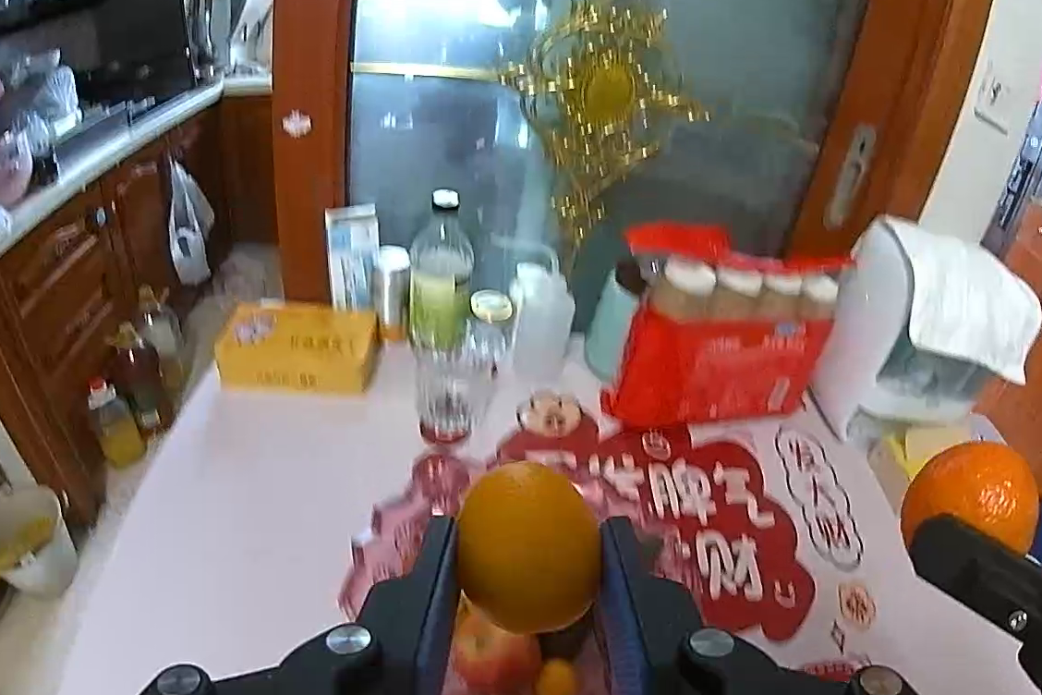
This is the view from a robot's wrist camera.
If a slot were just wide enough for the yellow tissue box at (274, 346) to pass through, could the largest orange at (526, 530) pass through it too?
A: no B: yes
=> B
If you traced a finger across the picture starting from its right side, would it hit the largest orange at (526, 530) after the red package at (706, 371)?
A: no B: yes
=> B
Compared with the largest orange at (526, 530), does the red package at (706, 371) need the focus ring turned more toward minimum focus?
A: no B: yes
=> A
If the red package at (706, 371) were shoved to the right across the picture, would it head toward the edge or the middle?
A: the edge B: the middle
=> A
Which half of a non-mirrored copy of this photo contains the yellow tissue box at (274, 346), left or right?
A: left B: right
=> A
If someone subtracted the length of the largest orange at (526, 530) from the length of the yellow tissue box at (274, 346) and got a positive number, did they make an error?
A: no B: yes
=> A
